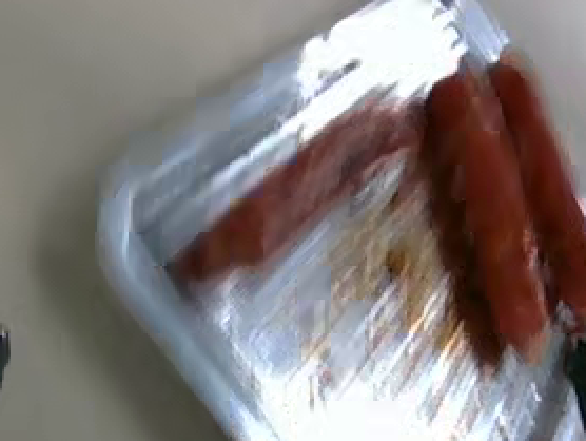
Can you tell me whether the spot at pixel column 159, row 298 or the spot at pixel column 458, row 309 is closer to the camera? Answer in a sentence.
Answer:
Between the spot at pixel column 159, row 298 and the spot at pixel column 458, row 309, the one closer to the camera is the spot at pixel column 159, row 298.
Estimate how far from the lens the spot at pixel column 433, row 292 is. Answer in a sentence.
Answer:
The depth of the spot at pixel column 433, row 292 is 25.0 centimeters.
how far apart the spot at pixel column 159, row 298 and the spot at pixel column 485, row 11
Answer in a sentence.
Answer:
The direct distance between the spot at pixel column 159, row 298 and the spot at pixel column 485, row 11 works out to 22.2 centimeters.
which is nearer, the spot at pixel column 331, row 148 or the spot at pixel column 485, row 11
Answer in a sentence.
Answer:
Comparing how far the spot at pixel column 331, row 148 and the spot at pixel column 485, row 11 are from the camera, the nearer is the spot at pixel column 331, row 148.
